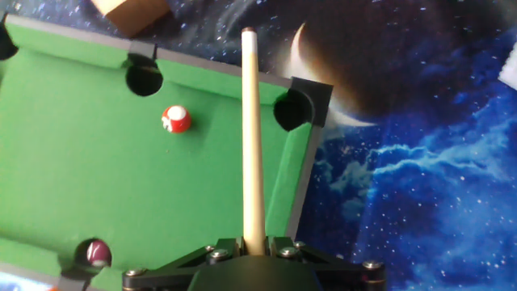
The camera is 387 mm above the table.
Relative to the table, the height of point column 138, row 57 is 67 mm.
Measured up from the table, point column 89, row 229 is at 53 mm.
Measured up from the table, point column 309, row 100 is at 70 mm.
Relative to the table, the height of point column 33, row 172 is 52 mm.
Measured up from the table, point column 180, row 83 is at 65 mm.
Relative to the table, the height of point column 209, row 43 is 0 mm.
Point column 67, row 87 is 52 mm above the table.
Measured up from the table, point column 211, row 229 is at 52 mm.
